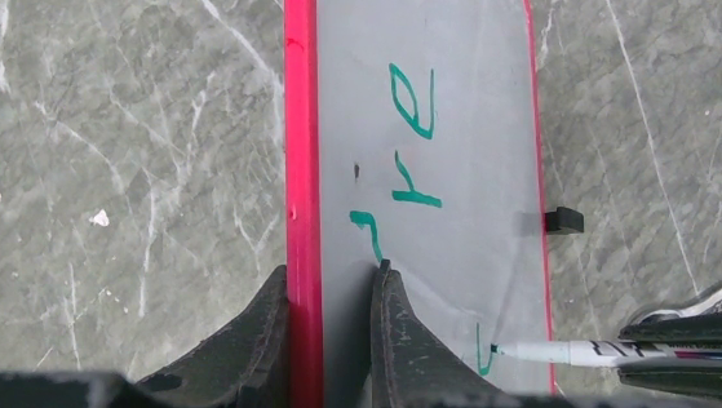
[request] Quick one: the spot at pixel (481, 136) nearer the lens than the spot at pixel (293, 182)? (Y/N)
[reply] N
[request] Quick one: the spot at pixel (181, 62) nearer the lens than the spot at pixel (235, 389)? (Y/N)
[reply] N
[request] Compute the depth of the spot at pixel (178, 318) in camera coordinates. Answer in centimetres. Just the number.
[reply] 35.8
[request] From where this photo was taken, how far away is the spot at pixel (186, 98), in centimetres? Just the number.
[reply] 37.9
[request] Compute the depth of the spot at pixel (136, 255) in camera coordinates. Answer in centimetres. Just the number.
[reply] 36.2
[request] What is the direct line distance between the spot at pixel (235, 389) and the spot at pixel (481, 136), in centimetres? Just the number.
[reply] 19.3
